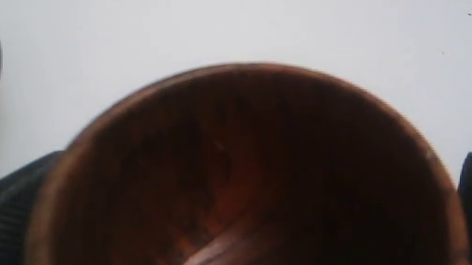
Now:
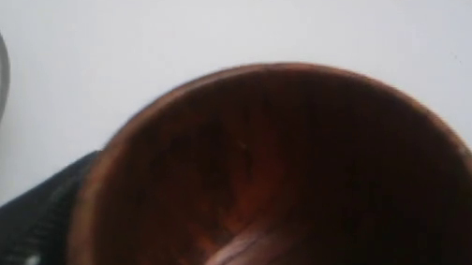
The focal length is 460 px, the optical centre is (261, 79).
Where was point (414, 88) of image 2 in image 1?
[399, 82]
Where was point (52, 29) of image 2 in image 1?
[48, 22]
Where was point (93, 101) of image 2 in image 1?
[84, 91]
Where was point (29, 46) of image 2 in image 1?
[24, 38]
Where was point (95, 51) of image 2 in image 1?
[89, 44]
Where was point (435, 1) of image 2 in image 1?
out of view
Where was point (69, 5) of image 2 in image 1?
out of view
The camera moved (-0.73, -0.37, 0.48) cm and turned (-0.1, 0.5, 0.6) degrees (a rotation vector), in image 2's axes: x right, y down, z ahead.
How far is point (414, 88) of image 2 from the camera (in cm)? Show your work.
Match in image 1: (399, 82)
Lens distortion: small
Corrected for the turn = (399, 82) rotated by (0.1, -0.5, -0.6) degrees = (395, 80)
Disparity in x = 395 - 414 = -19 px
Pixels from centre = 395 - 261 = 134 px
Depth = (focal length * move right - pixels from centre * move ahead) / disparity = (460 * (-0.73) - 134 * 0.48) / (-19) = (-335.8 - 64.32) / (-19) = -400.12 / (-19) = 21.1 cm
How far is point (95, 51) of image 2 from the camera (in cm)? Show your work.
Match in image 1: (89, 44)
Lens distortion: small
Corrected for the turn = (89, 44) rotated by (0.1, -0.5, -0.6) degrees = (84, 45)
Disparity in x = 84 - 95 = -11 px
Pixels from centre = 84 - 261 = -177 px
Depth = (focal length * move right - pixels from centre * move ahead) / disparity = (460 * (-0.73) - (-177) * 0.48) / (-11) = (-335.8 - (-84.96)) / (-11) = -250.84 / (-11) = 22.8 cm
